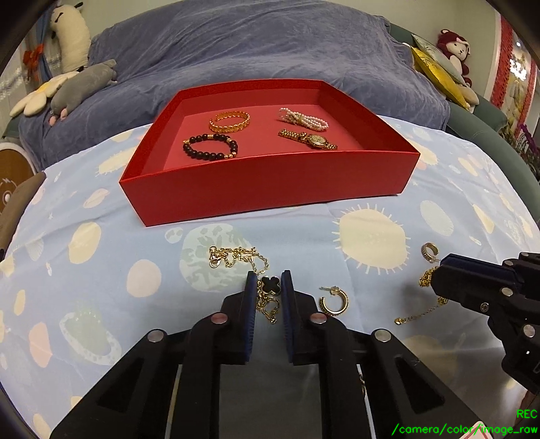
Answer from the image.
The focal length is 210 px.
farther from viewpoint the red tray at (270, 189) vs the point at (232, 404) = red tray at (270, 189)
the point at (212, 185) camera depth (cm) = 13.3
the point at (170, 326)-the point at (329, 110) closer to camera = point at (170, 326)
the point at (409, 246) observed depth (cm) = 14.5
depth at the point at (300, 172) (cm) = 13.9
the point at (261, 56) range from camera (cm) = 72.7
